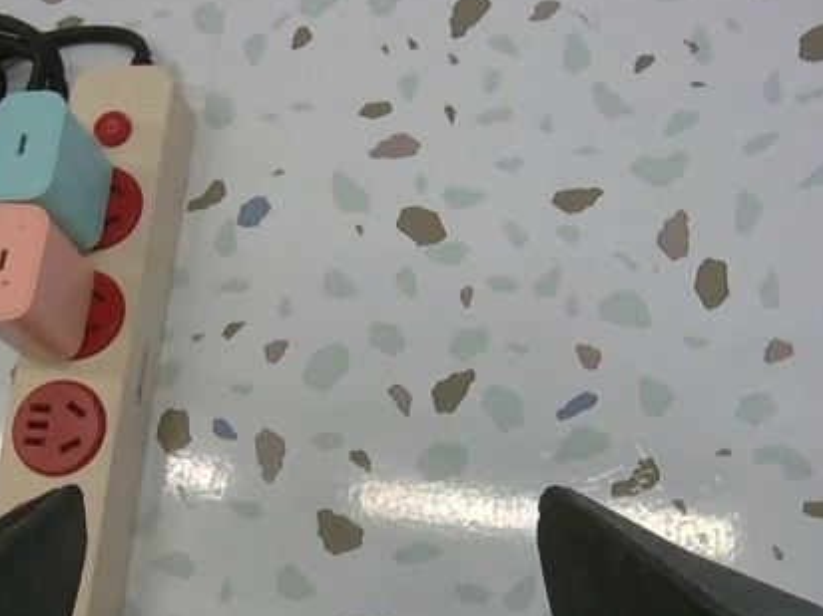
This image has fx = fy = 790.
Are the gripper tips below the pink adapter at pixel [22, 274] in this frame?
Yes
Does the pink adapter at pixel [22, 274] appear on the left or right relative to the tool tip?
Left
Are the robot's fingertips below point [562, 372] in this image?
Yes
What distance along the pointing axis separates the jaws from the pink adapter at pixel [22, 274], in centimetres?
11.8 centimetres
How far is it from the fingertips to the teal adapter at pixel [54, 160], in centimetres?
18.0 centimetres
